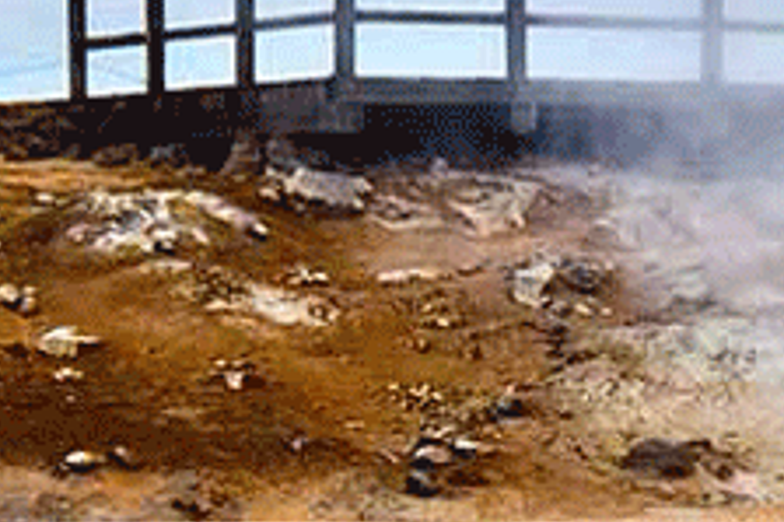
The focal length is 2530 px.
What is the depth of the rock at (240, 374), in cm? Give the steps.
Edges: (212, 376), (260, 373)
Real size ≈ 28.4 cm
Size in the image = √((260 - 212)² + (376 - 373)²) = 48 px
Depth = focal length · real size / size in the image = 2530 · 28.4 / 48 = 1496.9 cm
